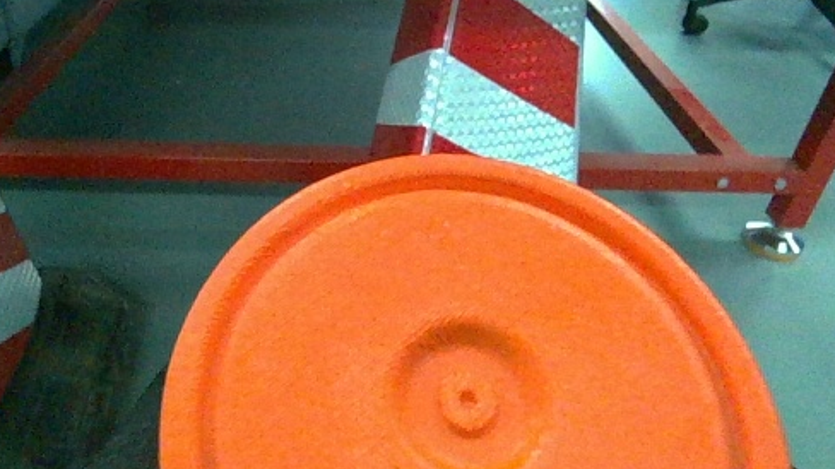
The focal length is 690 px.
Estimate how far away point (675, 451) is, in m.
0.06
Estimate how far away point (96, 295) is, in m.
0.82
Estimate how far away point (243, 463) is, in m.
0.06
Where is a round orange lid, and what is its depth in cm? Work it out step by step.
Pixel: (445, 358)
Endpoints: (175, 356), (750, 356)
Span in pixels = 750 - 175 = 575 px
True span ≈ 5.3 cm
Depth = focal length · true span / span in pixels = 690 · 5.3 / 575 = 6.4 cm
